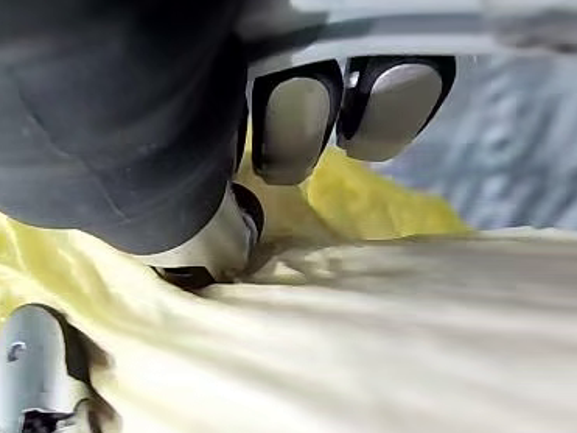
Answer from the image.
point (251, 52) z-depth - 6.8 centimeters
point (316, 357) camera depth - 8.7 centimeters
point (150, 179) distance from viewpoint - 6.0 centimeters
